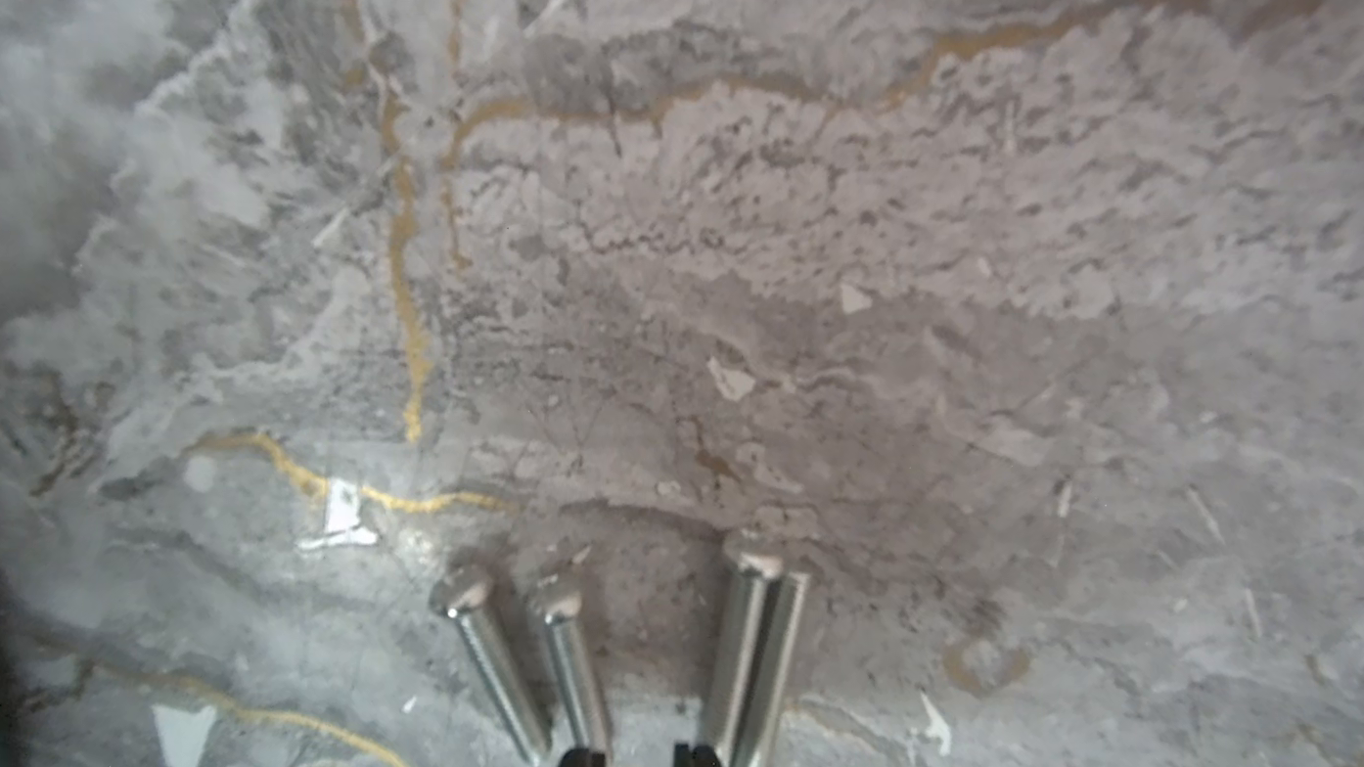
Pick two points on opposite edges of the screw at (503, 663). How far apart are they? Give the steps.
True size ≈ 3.2 cm
Opposite edges: (449, 574), (550, 740)
Size in the image = √((550 - 449)² + (740 - 574)²) = 194 px
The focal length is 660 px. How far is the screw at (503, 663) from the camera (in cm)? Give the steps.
Depth = focal length · true size / size in the image = 660 · 3.2 / 194 = 10.9 cm
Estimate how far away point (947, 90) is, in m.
0.082
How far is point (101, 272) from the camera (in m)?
0.086
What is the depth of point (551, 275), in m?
0.088
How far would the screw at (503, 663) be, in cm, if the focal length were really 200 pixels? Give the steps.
Depth = focal length · true size / size in the image = 200 · 3.2 / 194 = 3.3 cm
